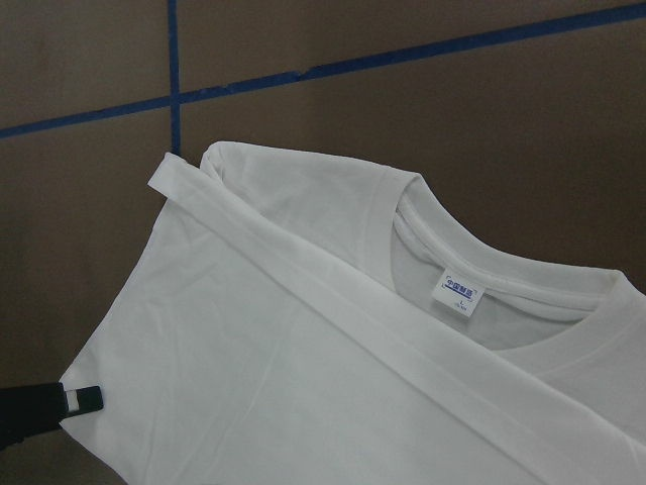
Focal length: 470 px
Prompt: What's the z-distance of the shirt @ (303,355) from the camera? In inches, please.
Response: 14.8 inches

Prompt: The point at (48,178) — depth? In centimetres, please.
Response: 48.4 centimetres

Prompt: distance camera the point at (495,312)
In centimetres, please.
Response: 33.0 centimetres

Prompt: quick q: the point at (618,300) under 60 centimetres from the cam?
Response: Yes

